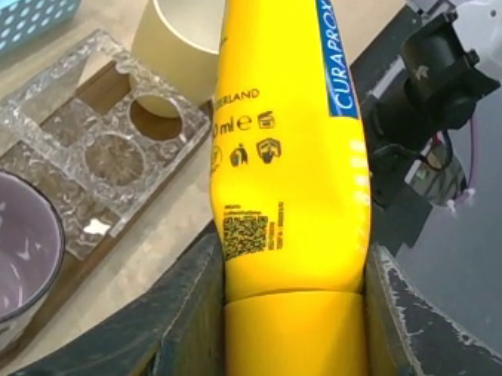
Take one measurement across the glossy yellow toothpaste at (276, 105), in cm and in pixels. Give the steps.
Physical size ≈ 3.2 cm
Opposite edges: (215, 110), (357, 100)
Size in the image = sqrt((357 - 215)^2 + (110 - 100)^2) = 142 px
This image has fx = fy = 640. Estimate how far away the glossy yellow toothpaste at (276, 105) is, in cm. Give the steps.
Distance from the camera = focal length * physical size / size in the image = 640 * 3.2 / 142 = 14.4 cm
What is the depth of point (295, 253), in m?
0.122
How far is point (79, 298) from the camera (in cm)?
43.8
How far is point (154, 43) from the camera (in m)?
0.449
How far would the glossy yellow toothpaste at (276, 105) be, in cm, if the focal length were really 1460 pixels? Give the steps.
Distance from the camera = focal length * physical size / size in the image = 1460 * 3.2 / 142 = 32.9 cm
